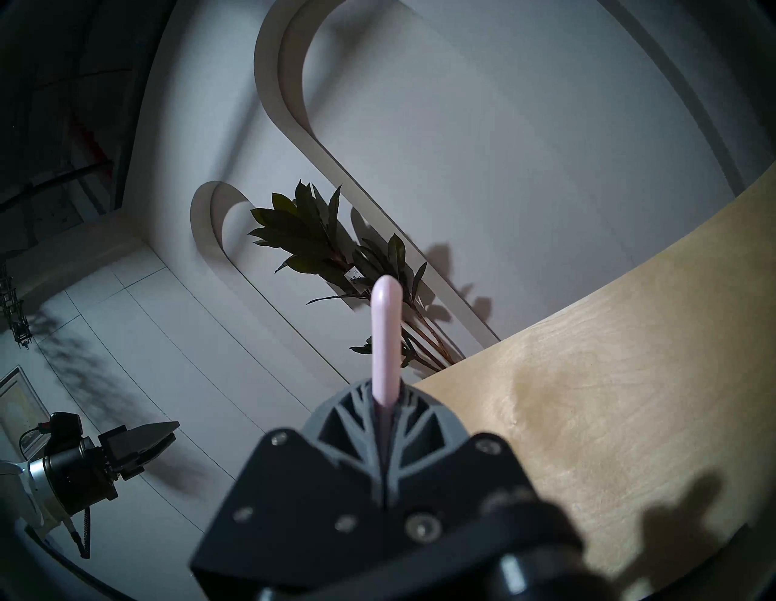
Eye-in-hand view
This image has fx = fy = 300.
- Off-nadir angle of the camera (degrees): 84 degrees
